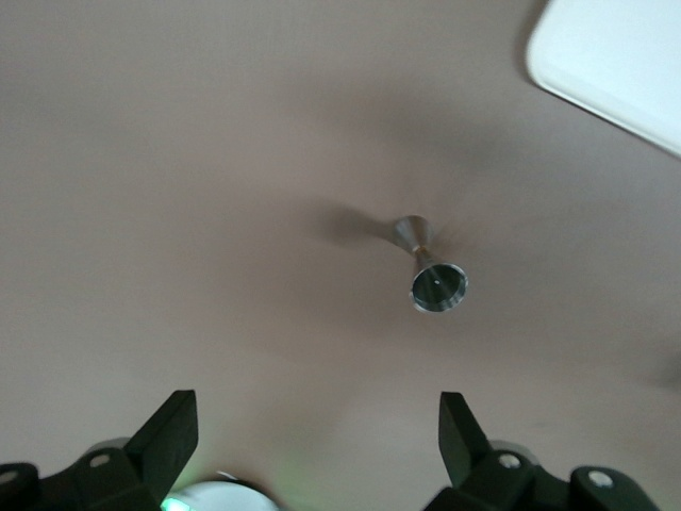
Prompt: Which side of the tray at (611, 53) are the gripper jaws on in the image, right or left?
A: left B: right
Response: A

Prompt: Using the tray at (611, 53) as the anchor, say whether the jigger at (430, 272) is right or left of it in the image.
A: left B: right
Response: A

Prompt: Assuming the tray at (611, 53) stays put, should the jigger at (430, 272) be carried down or up in the picture to reach it?
A: up B: down
Response: A

